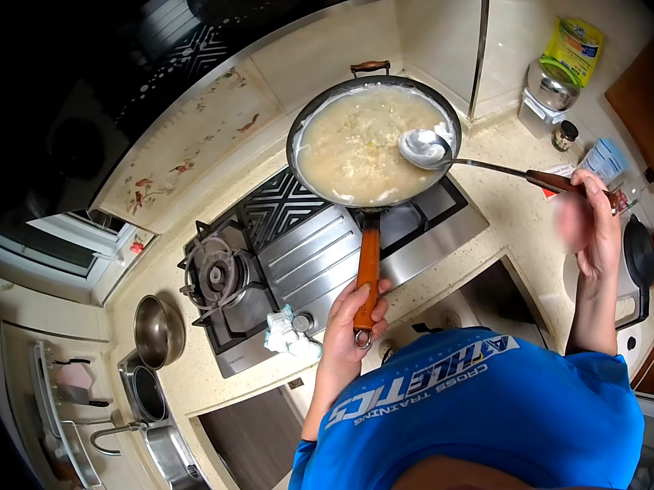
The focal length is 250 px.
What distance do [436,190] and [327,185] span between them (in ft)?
0.903

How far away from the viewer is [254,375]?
0.554 meters

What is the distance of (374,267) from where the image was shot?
33.5 cm

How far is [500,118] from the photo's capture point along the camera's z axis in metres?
0.512

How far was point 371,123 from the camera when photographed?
1.504 ft

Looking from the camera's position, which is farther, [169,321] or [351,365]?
[169,321]

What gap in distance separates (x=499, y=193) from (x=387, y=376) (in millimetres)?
489

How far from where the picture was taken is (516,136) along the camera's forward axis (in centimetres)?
49.6

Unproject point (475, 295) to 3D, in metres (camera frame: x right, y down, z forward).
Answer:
(0.741, 0.252, 1.089)

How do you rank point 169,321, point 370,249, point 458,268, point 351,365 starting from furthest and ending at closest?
1. point 169,321
2. point 458,268
3. point 370,249
4. point 351,365

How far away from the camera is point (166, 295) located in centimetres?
72.0

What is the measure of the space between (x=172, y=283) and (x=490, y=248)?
923mm

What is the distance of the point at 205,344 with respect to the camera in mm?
620

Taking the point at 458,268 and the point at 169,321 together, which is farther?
the point at 169,321

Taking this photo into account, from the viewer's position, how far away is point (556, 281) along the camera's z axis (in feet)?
1.263

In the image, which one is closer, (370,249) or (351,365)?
(351,365)

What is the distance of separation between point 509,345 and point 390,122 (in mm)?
437

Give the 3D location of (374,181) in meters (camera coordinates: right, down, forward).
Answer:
(0.081, -0.112, 0.424)

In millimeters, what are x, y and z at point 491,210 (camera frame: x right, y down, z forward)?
(378, -84, 489)

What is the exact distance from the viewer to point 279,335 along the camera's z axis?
1.669 feet

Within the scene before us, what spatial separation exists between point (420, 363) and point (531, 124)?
0.704 m

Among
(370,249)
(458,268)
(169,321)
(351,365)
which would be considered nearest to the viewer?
(351,365)

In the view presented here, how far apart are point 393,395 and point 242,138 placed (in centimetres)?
68.2
